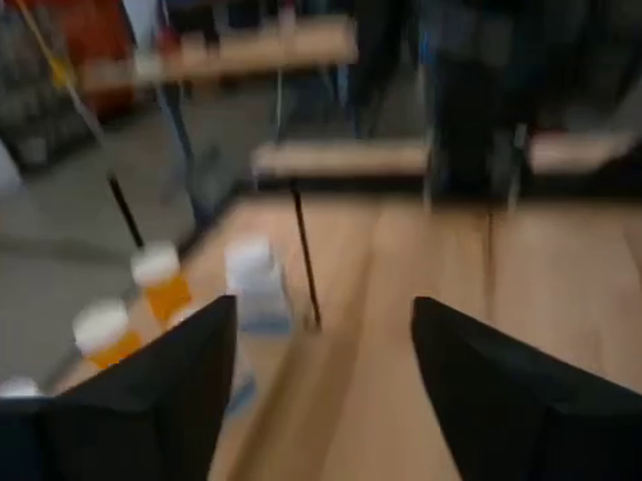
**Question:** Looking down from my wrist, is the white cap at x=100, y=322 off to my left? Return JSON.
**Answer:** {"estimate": true}

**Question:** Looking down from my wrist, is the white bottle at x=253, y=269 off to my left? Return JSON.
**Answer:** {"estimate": true}

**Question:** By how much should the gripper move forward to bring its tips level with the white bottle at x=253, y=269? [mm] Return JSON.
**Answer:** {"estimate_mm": 233}

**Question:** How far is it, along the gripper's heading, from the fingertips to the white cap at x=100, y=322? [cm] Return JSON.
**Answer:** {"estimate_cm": 21.2}

